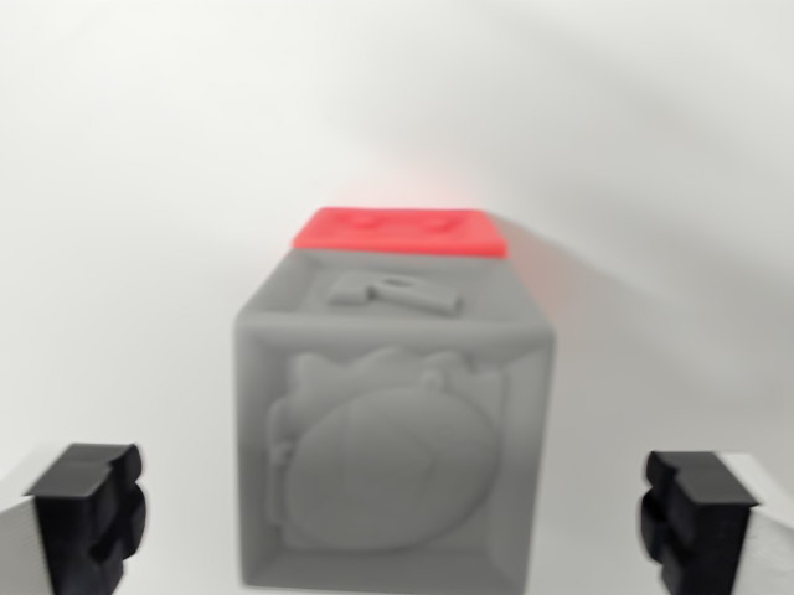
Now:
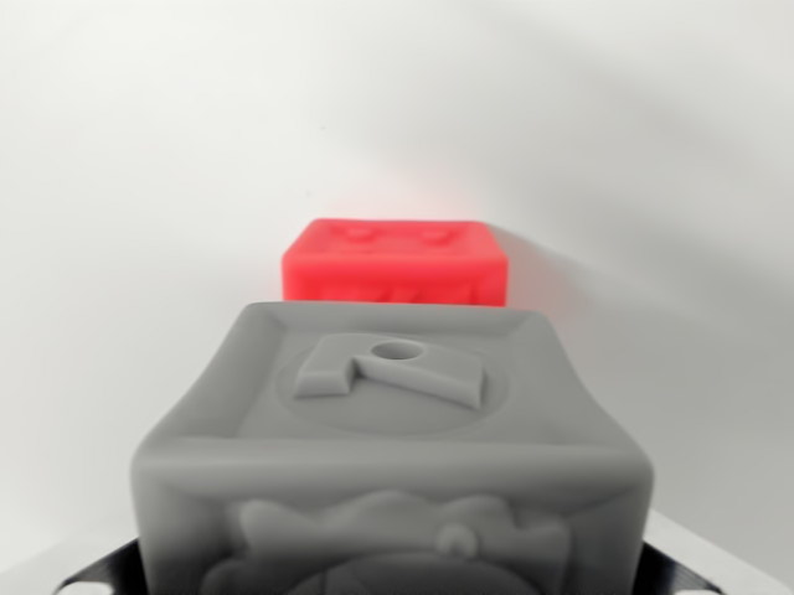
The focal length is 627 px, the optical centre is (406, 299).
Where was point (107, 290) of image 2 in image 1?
[120, 277]
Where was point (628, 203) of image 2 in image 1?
[623, 193]
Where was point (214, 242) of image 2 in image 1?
[223, 230]
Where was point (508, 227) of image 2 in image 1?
[507, 216]
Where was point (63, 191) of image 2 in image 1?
[79, 181]
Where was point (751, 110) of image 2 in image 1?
[742, 102]
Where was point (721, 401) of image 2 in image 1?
[714, 385]
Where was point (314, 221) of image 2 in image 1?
[320, 209]
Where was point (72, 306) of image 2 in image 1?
[87, 293]
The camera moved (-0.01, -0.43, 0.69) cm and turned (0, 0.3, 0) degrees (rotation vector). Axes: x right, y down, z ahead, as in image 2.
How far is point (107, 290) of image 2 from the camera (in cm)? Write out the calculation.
Same point in image 1: (120, 277)
Lens distortion: small
Corrected for the turn = (120, 277) rotated by (0, -0.3, 0) degrees = (116, 277)
Shift in y = 277 - 290 = -13 px
Pixels from centre = 277 - 299 = -22 px
Depth = (focal length * move down - pixels from centre * move ahead) / shift = (627 * (-0.43) - (-22) * 0.69) / (-13) = (-269.61 - (-15.18)) / (-13) = -254.43 / (-13) = 19.6 cm
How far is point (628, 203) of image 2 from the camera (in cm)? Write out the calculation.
Same point in image 1: (623, 193)
Lens distortion: small
Corrected for the turn = (623, 193) rotated by (0, -0.3, 0) degrees = (619, 193)
Shift in y = 193 - 203 = -10 px
Pixels from centre = 193 - 299 = -106 px
Depth = (focal length * move down - pixels from centre * move ahead) / shift = (627 * (-0.43) - (-106) * 0.69) / (-10) = (-269.61 - (-73.14)) / (-10) = -196.47 / (-10) = 19.6 cm
